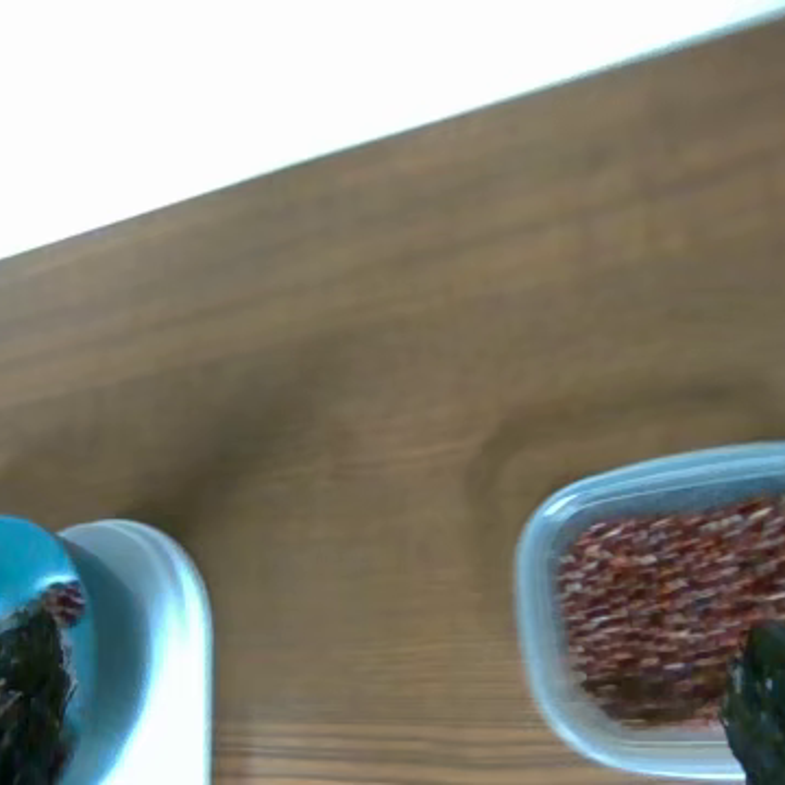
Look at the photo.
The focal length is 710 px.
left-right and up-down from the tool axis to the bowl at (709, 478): right: 126 mm, down: 85 mm
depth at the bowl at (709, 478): 295 mm
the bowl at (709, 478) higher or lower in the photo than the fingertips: higher
